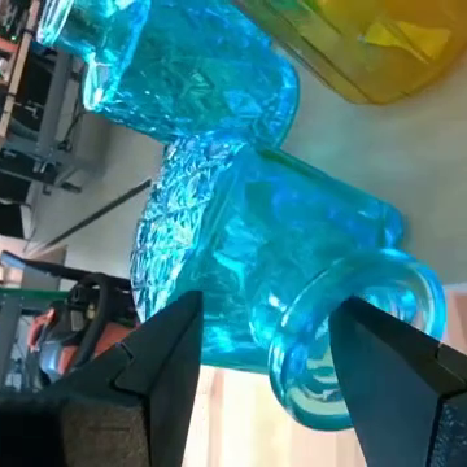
Looking through the wrist camera, do I go up or down to face the blue vase at (262, 235) head-on?
Answer:
up
What would it take, sideways and vertically, for the arm to point at the yellow vase at (378, 46)?
Answer:
right: 3.4 cm and up: 6.7 cm
Along the approach direction, how far is the blue vase at (262, 235) past the fingertips?
Answer:
0.9 cm
Would moving the gripper 1.8 cm in its pointing direction leave it still before the yellow vase at (378, 46)? Yes or no?
Answer:
yes
Sideways adjustment for the blue vase at (262, 235)?
Answer:
left: 0.2 cm
